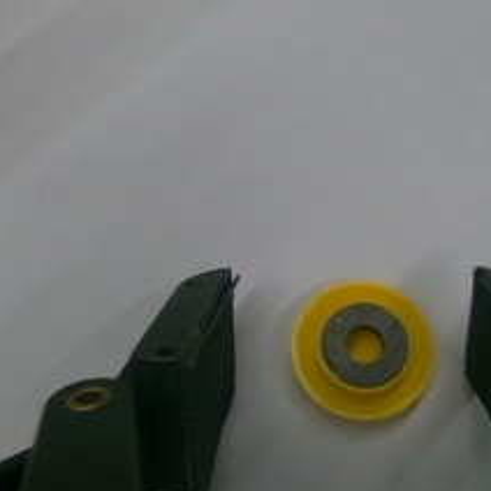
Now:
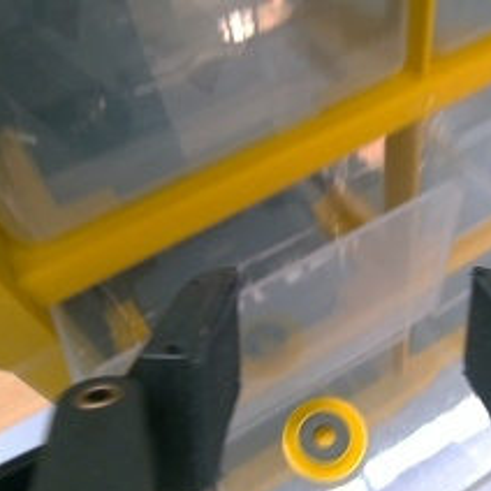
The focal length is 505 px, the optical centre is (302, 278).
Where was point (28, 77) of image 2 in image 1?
out of view
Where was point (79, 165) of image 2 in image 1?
out of view
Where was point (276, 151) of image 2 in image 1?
out of view
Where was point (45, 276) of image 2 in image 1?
out of view
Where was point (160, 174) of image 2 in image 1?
out of view
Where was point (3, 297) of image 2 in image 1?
out of view
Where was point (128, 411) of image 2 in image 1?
on the gripper
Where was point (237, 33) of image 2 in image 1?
out of view
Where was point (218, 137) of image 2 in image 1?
out of view
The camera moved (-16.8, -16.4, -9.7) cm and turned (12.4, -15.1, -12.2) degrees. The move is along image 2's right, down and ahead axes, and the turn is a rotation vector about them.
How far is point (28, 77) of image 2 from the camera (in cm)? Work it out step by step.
In image 1: out of view, so can't triangulate
Depth ≈ 9.3 cm
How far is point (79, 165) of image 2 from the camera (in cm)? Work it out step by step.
In image 1: out of view, so can't triangulate
Depth ≈ 10.9 cm
